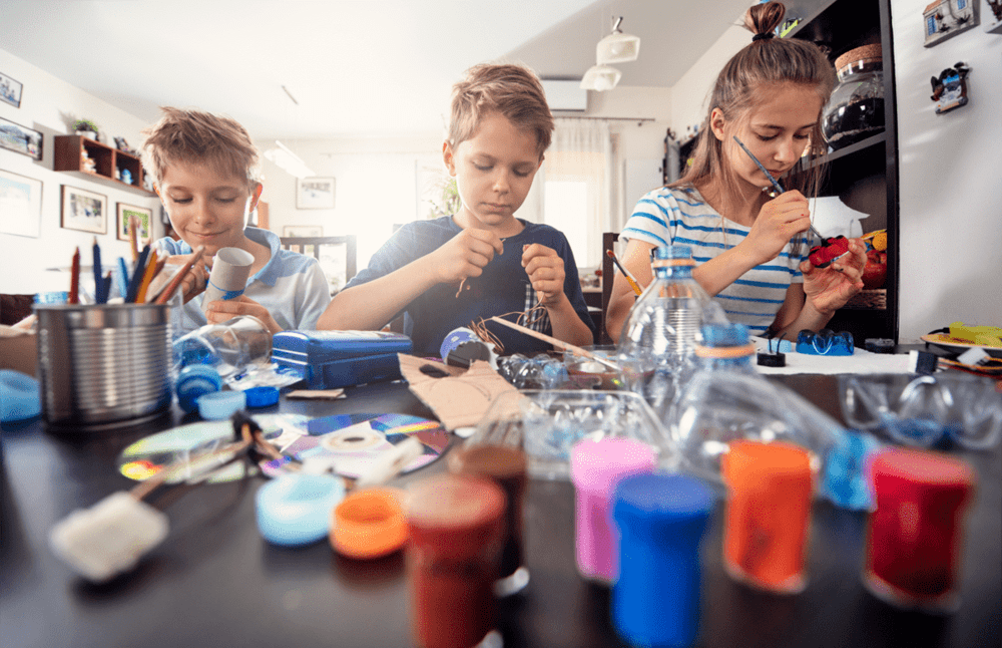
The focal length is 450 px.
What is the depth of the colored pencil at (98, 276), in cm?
46.8
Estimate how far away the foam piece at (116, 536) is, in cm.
20.8
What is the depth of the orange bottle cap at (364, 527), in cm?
22.8
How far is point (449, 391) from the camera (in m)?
0.515
